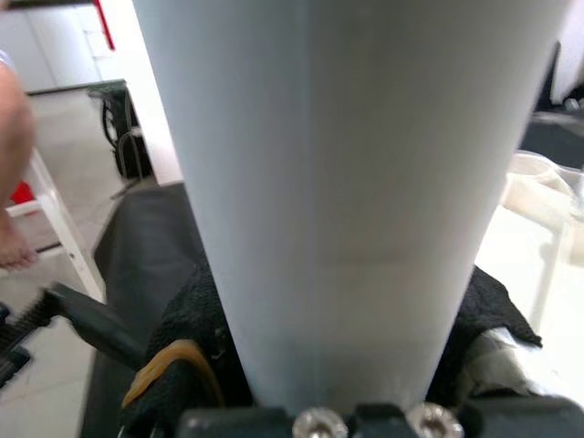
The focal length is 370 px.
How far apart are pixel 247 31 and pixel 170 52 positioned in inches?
0.45

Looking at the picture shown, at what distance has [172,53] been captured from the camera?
44 mm

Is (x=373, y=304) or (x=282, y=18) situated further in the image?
(x=373, y=304)

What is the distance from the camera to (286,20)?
3.7cm

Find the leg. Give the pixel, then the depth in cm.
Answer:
(346, 182), 4.6 cm

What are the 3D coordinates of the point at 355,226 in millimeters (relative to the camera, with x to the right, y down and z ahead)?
(9, 1, 50)

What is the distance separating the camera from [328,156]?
0.044 metres

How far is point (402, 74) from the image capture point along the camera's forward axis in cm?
3.9

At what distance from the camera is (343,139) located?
0.142 ft

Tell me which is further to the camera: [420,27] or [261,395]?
[261,395]

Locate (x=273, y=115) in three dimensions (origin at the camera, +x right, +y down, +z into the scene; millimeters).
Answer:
(-2, -12, 43)

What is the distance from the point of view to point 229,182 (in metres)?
0.050

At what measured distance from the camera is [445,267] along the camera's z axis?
0.057m

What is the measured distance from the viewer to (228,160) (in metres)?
0.048

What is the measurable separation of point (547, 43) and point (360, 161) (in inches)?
0.97

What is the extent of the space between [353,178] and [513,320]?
0.042 metres

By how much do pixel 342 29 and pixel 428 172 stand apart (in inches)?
0.79
